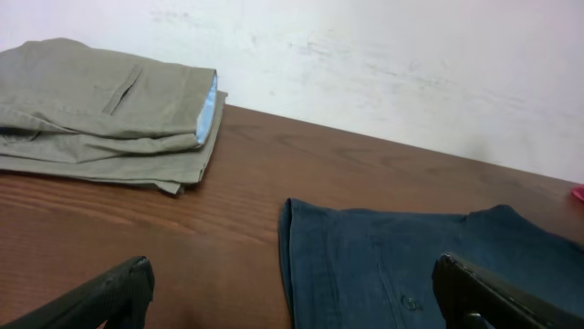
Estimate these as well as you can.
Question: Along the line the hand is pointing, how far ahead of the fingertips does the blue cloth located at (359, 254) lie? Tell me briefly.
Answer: The blue cloth located at (359, 254): 186 mm.

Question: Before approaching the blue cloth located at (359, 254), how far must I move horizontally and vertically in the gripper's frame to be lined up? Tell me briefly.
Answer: Go 75 mm to the right and 166 mm down.

